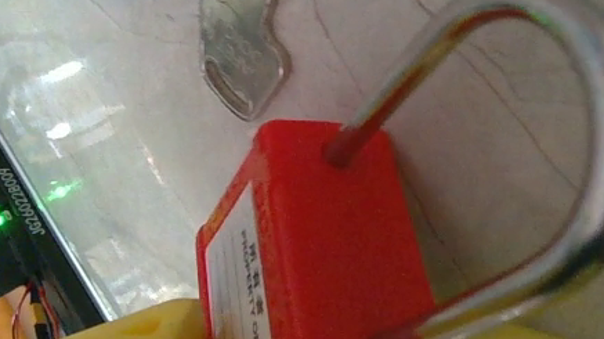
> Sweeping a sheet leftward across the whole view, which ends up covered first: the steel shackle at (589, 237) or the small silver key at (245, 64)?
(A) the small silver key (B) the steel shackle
B
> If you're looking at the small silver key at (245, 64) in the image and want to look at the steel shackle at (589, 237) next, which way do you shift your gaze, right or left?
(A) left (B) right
B
